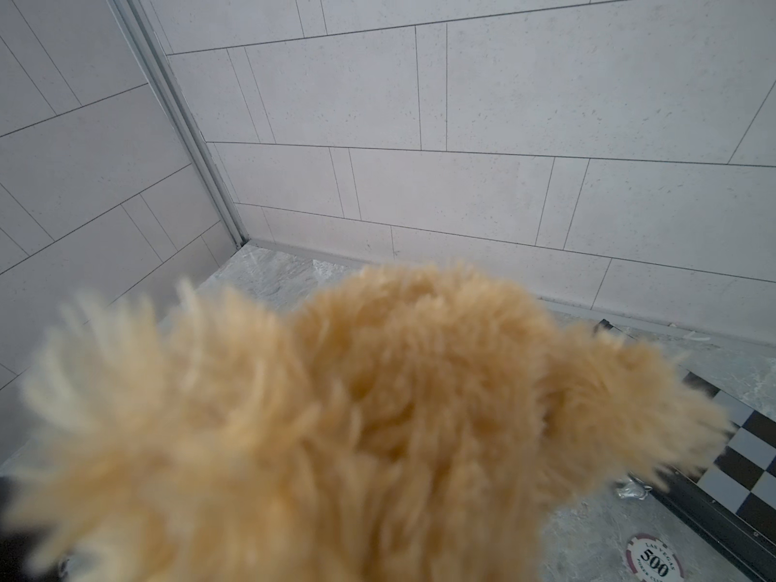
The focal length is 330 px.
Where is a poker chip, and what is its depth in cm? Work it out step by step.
Position in the image: (654, 557)
Edges: (625, 557), (677, 557)
Size in pixels = 677 - 625 = 52 px
Actual size: about 4.4 cm
Distance = focal length * actual size / size in pixels = 330 * 4.4 / 52 = 27.9 cm
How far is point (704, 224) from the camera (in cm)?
37.5
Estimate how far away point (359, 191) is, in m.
0.563
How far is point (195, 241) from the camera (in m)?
0.708
